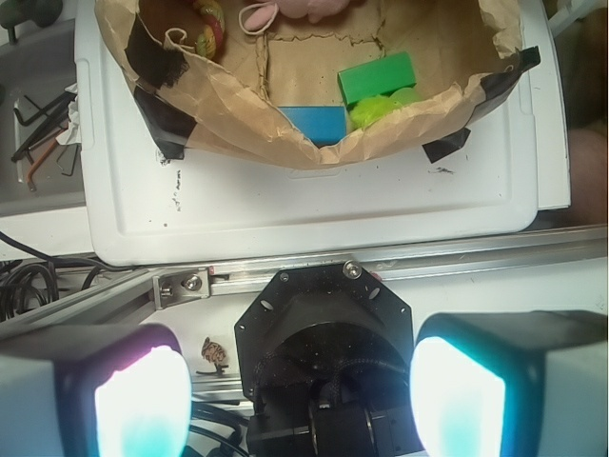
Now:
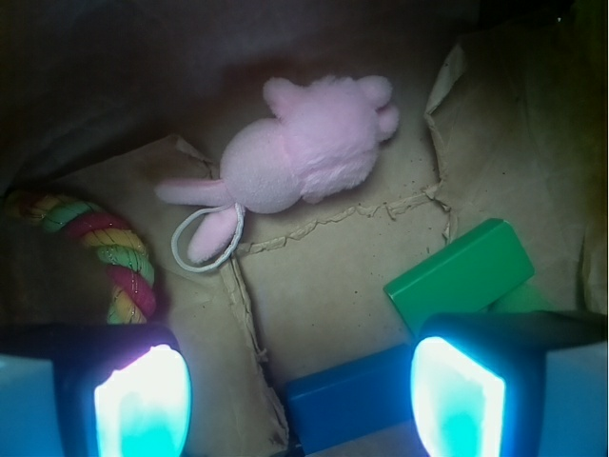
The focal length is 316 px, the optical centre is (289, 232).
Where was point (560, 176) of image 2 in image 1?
[448, 46]
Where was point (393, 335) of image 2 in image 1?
[335, 102]
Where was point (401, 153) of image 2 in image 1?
[366, 13]
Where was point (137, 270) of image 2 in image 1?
[219, 21]
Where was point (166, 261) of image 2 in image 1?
[230, 30]
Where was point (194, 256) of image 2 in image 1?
[247, 25]
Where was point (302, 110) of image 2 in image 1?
out of view
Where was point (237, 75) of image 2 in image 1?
out of view
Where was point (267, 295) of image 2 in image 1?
[276, 63]
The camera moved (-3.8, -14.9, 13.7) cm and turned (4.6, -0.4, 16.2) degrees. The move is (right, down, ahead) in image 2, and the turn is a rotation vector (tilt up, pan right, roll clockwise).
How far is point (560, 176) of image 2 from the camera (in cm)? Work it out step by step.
Same point in image 1: (448, 46)
Lens distortion: too large to triangulate
Estimated depth ≈ 14.2 cm
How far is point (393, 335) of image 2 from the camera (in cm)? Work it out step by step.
Same point in image 1: (335, 102)
Lens distortion: small
With the camera's turn undone = (335, 102) rotated by (-4.6, 0.4, -16.2) degrees = (302, 123)
Shift in y = 123 - 335 = -212 px
Pixels from centre = 123 - 232 = -109 px
Depth = (focal length * move down - pixels from centre * move ahead) / shift = (316 * (-14.9) - (-109) * 13.7) / (-212) = (-4708.4 - (-1493.3)) / (-212) = -3215.1 / (-212) = 15.2 cm
